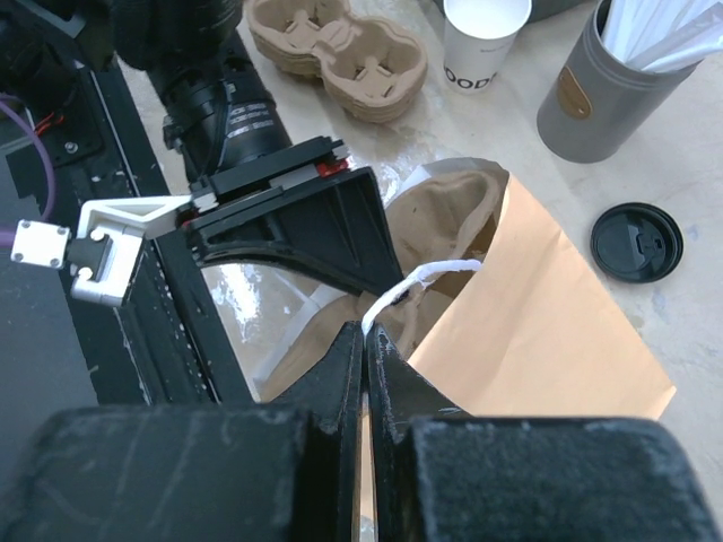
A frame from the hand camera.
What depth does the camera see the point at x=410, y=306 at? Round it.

~24cm.

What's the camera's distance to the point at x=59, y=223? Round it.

~52cm.

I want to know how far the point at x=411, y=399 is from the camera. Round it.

~8cm.

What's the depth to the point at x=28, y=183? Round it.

~54cm.

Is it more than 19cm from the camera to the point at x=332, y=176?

Yep.

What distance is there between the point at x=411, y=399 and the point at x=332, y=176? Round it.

~18cm.

